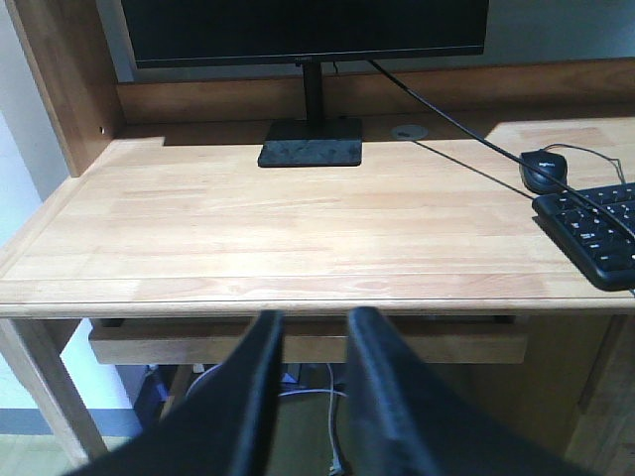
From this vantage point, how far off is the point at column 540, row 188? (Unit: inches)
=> Around 27 inches.
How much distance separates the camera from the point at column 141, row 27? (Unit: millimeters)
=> Around 747 millimeters.
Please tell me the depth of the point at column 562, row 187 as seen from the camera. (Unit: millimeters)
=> Around 654 millimeters.
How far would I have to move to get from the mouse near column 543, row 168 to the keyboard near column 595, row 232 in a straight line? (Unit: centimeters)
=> Around 16 centimeters.
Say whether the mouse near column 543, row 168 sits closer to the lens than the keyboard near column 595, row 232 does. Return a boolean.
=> False
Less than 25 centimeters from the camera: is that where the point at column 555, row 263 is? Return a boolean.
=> False
